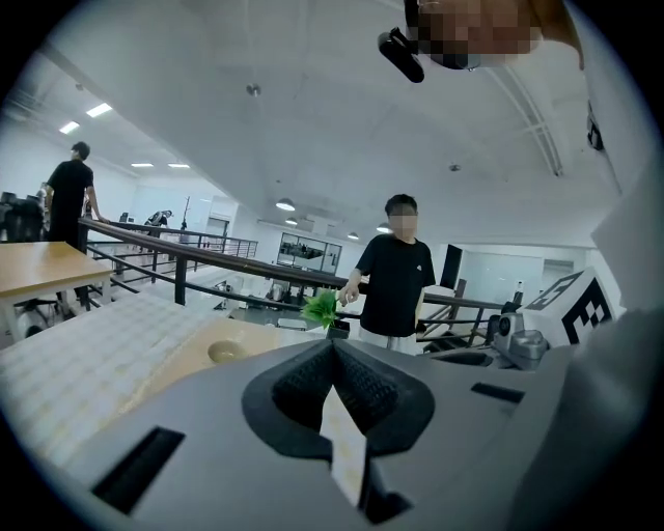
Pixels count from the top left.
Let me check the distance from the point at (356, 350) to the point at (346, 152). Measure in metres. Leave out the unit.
3.714

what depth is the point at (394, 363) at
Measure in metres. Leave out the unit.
0.068

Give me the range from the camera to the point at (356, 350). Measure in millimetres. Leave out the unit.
89

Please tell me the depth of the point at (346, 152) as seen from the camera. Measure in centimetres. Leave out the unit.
292.9

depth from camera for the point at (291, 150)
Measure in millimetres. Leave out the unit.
3065

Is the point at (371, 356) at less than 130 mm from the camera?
yes

